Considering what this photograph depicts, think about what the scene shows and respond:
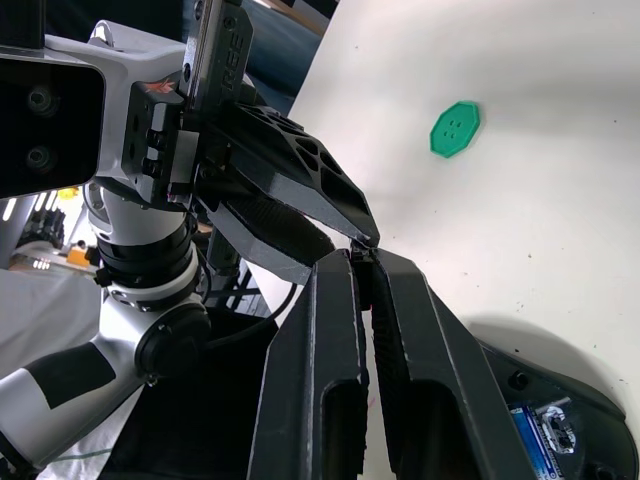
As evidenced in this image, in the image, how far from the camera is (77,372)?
0.288 metres

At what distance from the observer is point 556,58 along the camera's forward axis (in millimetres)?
245

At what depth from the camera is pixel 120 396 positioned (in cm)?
30.3

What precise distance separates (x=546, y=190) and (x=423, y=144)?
0.407ft

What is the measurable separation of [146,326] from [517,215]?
27.1 centimetres

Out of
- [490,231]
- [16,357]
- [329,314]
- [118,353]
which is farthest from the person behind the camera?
[16,357]

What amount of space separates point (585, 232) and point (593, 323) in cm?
4.7

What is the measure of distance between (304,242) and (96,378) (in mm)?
261

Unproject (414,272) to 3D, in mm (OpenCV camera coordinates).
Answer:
(20, 8, 79)

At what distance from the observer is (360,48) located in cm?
49.8

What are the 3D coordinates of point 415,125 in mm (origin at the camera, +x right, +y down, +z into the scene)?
(89, -96, 345)

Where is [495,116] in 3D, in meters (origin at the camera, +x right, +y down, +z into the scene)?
(0.127, -0.083, 0.271)

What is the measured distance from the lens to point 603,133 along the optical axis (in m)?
0.205

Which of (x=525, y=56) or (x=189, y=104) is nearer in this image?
(x=189, y=104)

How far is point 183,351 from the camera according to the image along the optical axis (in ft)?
1.012

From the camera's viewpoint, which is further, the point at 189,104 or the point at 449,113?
the point at 449,113

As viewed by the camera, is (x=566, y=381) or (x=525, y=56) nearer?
(x=566, y=381)

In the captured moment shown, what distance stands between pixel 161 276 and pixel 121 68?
6.86 inches

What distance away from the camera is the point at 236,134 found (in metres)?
0.130

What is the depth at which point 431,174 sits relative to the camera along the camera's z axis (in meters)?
0.307

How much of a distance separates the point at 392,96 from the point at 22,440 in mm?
416

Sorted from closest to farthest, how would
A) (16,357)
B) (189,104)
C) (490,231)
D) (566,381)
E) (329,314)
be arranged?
(329,314), (189,104), (566,381), (490,231), (16,357)

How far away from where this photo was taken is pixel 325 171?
0.376 ft
